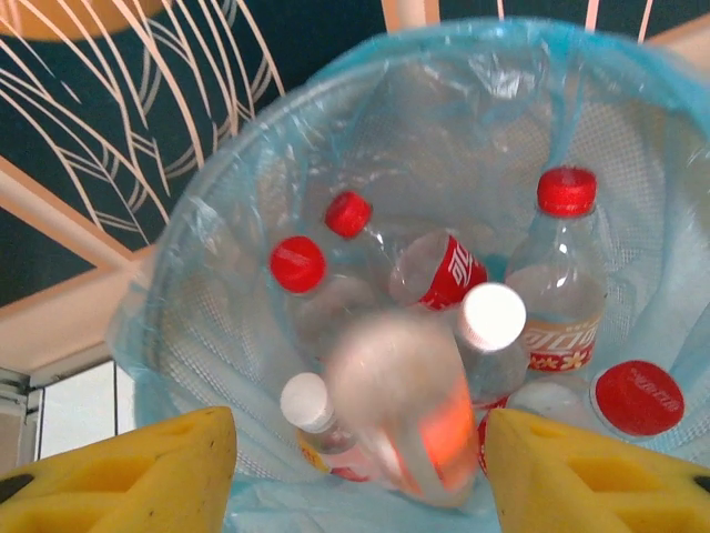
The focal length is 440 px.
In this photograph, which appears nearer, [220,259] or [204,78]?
[220,259]

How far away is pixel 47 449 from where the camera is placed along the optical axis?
50.3cm

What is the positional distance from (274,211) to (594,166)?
17.7 cm

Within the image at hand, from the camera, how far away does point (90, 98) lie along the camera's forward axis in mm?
314

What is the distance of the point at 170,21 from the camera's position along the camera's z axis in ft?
0.945

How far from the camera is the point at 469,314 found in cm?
22.1

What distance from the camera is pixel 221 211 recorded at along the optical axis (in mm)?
236

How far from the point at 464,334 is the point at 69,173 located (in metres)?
0.339

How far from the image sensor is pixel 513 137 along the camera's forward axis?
24.6 centimetres

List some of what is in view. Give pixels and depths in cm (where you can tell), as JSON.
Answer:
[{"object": "blurred bottle", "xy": [405, 411]}, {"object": "bottle labels", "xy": [452, 272], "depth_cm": 31.2}]

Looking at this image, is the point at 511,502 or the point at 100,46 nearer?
the point at 511,502

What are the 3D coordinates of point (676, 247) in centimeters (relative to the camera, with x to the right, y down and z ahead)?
(14.0, -1.0, 18.9)

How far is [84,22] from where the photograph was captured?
0.899 ft

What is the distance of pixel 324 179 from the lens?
0.916 feet

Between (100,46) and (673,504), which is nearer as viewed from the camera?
(673,504)

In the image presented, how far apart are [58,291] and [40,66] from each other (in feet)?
0.880

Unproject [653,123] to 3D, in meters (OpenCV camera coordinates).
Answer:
(0.129, -0.062, 0.186)

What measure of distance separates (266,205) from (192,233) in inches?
1.97
